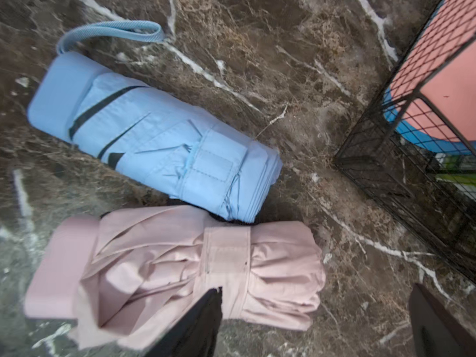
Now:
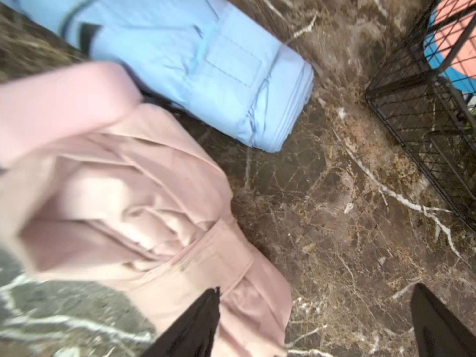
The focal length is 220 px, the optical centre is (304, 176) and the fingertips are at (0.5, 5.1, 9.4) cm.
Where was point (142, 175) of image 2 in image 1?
[134, 249]
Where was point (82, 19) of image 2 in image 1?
[111, 151]
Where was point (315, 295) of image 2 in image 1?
[300, 340]
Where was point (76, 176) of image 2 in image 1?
[102, 280]
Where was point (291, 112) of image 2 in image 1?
[259, 194]
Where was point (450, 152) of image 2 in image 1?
[425, 199]
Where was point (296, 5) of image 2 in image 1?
[270, 100]
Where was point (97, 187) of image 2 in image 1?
[115, 276]
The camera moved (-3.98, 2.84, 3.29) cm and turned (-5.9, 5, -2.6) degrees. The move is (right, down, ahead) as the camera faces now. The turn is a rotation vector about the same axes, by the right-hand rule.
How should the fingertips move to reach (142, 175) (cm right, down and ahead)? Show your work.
In image 1: (134, 249)
Lens distortion: small, but non-square pixels can throw off triangulation
Depth ≈ 9.3 cm
Right of the camera = (x - centre x) * depth / focal length = (142 - 304) * 9.3 / 220 = -6.8 cm
Down from the camera = (y - centre y) * depth / focal length = (175 - 176) * 9.3 / 220 = 0.0 cm
Offset = (right, down, depth) - fingertips = (-6.8, 0.0, 9.3) - (0.5, 5.1, 9.4) = (-7.3, -5.1, -0.1) cm
Between the fingers? no
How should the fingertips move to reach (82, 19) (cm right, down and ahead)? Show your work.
In image 1: (111, 151)
Lens distortion: small
Corrected for the turn = (111, 151) rotated by (5.9, -5, 2.6) degrees = (72, 114)
Shift in y = 114 - 19 = 95 px
Pixels from centre = 114 - 176 = -62 px
Depth = (focal length * move down - pixels from centre * move ahead) / shift = (220 * 2.84 - (-62) * 3.29) / 95 = (624.8 - (-203.98)) / 95 = 828.78 / 95 = 8.7 cm
Right of the camera ≈ -8.8 cm
Down from the camera ≈ -5.8 cm
Offset = (right, down, depth) - fingertips = (-8.8, -5.8, 8.7) - (0.5, 5.1, 9.4) = (-9.3, -10.9, -0.7) cm
Between the fingers? no
